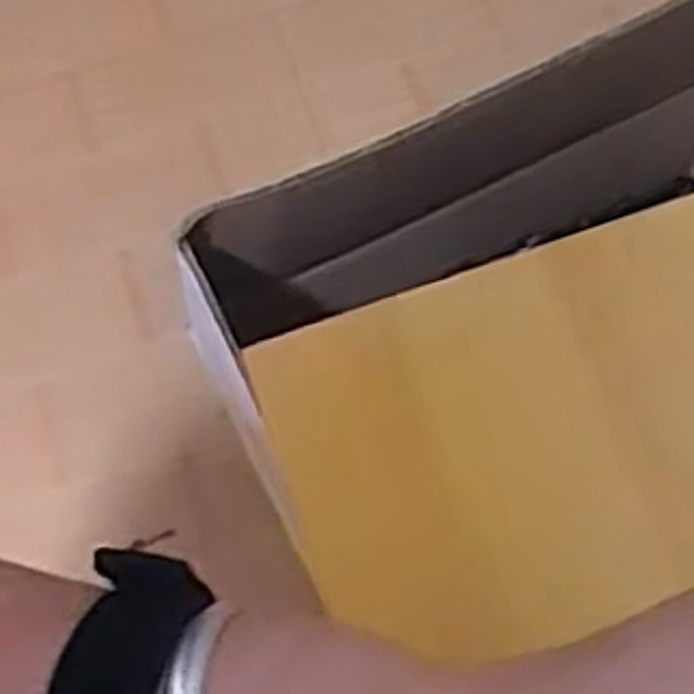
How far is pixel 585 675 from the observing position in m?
0.24

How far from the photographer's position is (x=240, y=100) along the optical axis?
3.583ft

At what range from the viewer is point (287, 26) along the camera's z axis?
1.10m

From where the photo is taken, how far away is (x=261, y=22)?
110.3 cm

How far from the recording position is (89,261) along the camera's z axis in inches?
40.03

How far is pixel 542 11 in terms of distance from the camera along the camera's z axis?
1.09 meters

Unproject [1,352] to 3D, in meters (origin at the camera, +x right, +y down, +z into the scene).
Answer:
(-0.261, 0.004, 1.016)

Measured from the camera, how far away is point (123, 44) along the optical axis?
111.5 cm

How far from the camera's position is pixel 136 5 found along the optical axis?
1124mm

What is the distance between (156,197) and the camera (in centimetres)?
103.9
